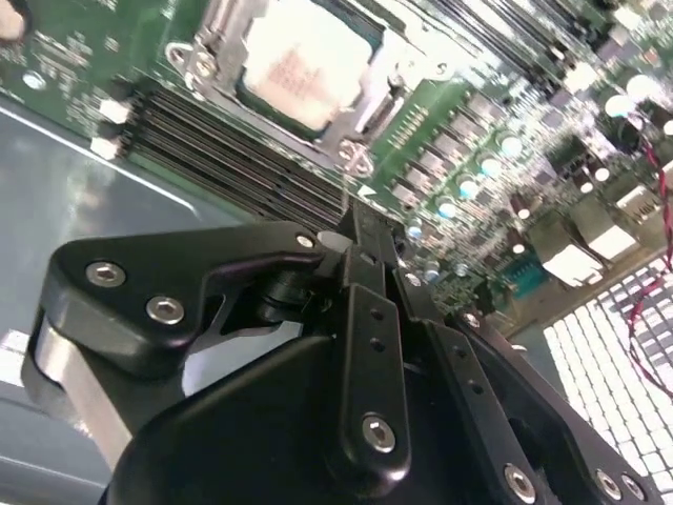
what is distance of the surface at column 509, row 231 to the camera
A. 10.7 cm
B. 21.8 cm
B
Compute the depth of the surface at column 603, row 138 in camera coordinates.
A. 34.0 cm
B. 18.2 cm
B
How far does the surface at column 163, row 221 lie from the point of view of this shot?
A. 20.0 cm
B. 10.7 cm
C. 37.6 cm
A
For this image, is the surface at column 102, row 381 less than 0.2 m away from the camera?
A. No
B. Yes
B
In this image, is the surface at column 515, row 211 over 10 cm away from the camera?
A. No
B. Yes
B
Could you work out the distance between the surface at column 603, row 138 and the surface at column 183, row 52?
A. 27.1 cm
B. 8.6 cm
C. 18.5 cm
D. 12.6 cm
C
